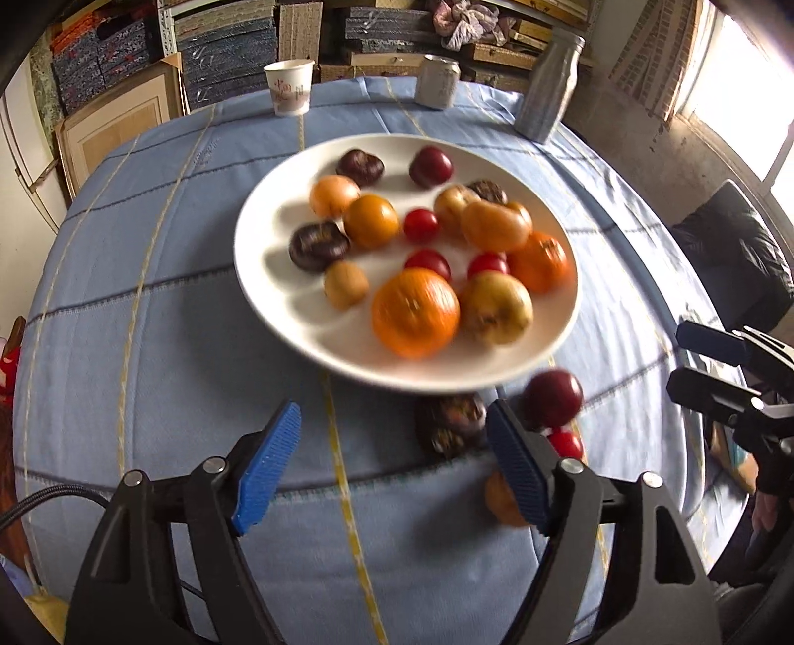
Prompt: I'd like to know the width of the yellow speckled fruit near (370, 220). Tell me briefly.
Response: The width of the yellow speckled fruit near (370, 220) is 36 mm.

